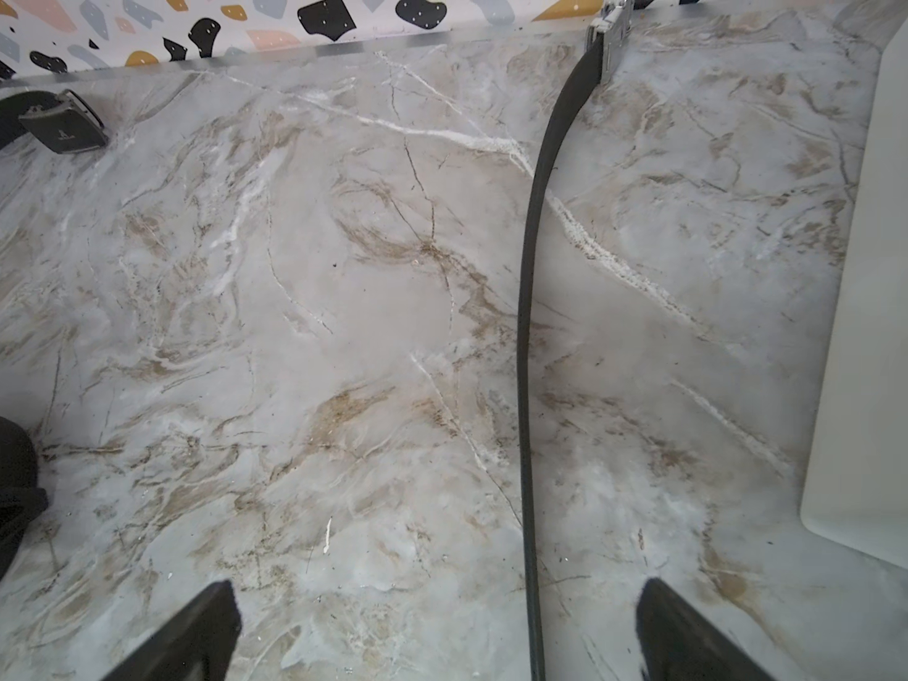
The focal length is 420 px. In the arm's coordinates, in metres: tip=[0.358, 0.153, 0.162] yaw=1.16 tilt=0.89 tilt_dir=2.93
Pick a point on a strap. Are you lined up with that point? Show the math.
Strap: pixel (579, 86)
Going straight down, the gripper lands at: (502, 578)
Gap right in the picture ~ 0.073 m
Gap up in the picture ~ 0.305 m
Picture right, in the arm's axes = (cos(yaw), sin(yaw)) = (cos(1.16), sin(1.16)) = (0.399, 0.917)
Picture up, in the arm's axes = (-sin(yaw), cos(yaw)) = (-0.917, 0.399)
Move = gap right * picture right + gap up * picture up = 0.073 * (0.399, 0.917) + 0.305 * (-0.917, 0.399) = (-0.251, 0.189) m
Target = tip + move = (0.358, 0.153) + (-0.251, 0.189) = (0.107, 0.342) m
Length of the move = sqrt((-0.251)**2 + 0.189**2) = 0.314 m
Lined up (within 0.02 m)? 0.314 >= 0.02, so no
